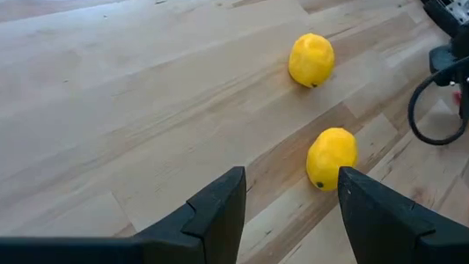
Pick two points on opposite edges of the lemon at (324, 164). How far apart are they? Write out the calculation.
Physical size ≈ 6.2 cm
Endpoints: (311, 182), (349, 133)
Size in the image = √((349 − 311)² + (182 − 133)²) = 62 px
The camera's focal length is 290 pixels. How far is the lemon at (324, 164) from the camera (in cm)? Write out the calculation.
Distance = focal length × physical size ÷ size in the image = 290 × 6.2 ÷ 62 = 29.0 cm
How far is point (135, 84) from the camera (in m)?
0.268
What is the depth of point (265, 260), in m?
0.246
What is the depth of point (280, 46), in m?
0.369
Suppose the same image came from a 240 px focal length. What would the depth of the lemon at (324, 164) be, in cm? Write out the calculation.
Distance = focal length × physical size ÷ size in the image = 240 × 6.2 ÷ 62 = 24.0 cm
